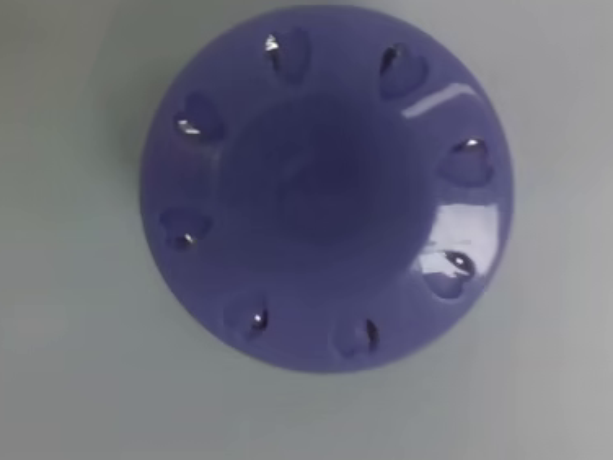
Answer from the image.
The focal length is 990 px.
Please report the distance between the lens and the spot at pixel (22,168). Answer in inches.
The depth is 10.1 inches.
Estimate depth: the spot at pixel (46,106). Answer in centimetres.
The spot at pixel (46,106) sits about 25.4 centimetres away.
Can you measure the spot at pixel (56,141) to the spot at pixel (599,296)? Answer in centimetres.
About 14.4 centimetres apart.
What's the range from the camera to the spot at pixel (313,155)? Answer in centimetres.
The spot at pixel (313,155) sits about 19.8 centimetres away.
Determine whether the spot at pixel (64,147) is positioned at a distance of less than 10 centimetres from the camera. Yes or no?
no
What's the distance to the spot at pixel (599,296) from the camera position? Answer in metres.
Its depth is about 0.259 metres.
